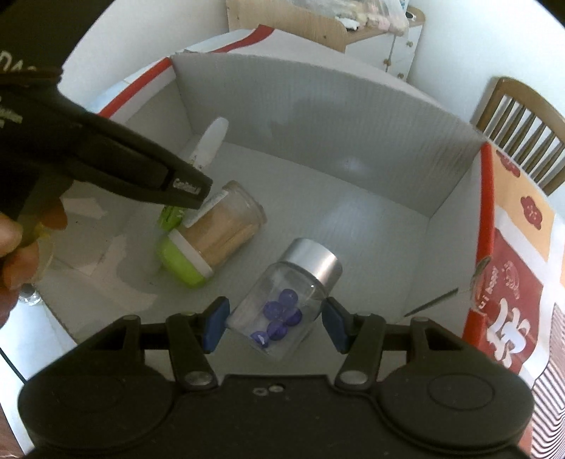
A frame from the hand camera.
### Camera-to-point (346, 252) range?
[A] 21 centimetres [B] 180 centimetres [C] 88 centimetres [D] 43 centimetres
[A] 21 centimetres

### ok so point (390, 91) and point (119, 161), which one is further away from the camera in this shot
[A] point (119, 161) [B] point (390, 91)
[B] point (390, 91)

### How much distance separates the camera from point (189, 196)?
[A] 38 centimetres [B] 11 centimetres [C] 20 centimetres [D] 72 centimetres
[B] 11 centimetres

### i need the depth for point (271, 306)
[A] 13 centimetres [B] 26 centimetres
[A] 13 centimetres

### How far away does point (156, 269) sit from the point where this was shot?
[A] 21 centimetres [B] 42 centimetres [C] 10 centimetres [D] 5 centimetres
[A] 21 centimetres

### How far into the scene is point (440, 305), counting from the camera?
[A] 13 centimetres [B] 32 centimetres [C] 20 centimetres [D] 50 centimetres
[A] 13 centimetres

### What's the length of the vector from point (390, 91) to point (440, 305)?
[A] 27 centimetres [B] 100 centimetres [C] 14 centimetres [D] 52 centimetres
[C] 14 centimetres

### Measure point (156, 269) to point (346, 252), straight line.
[A] 8 centimetres [B] 16 centimetres
[B] 16 centimetres

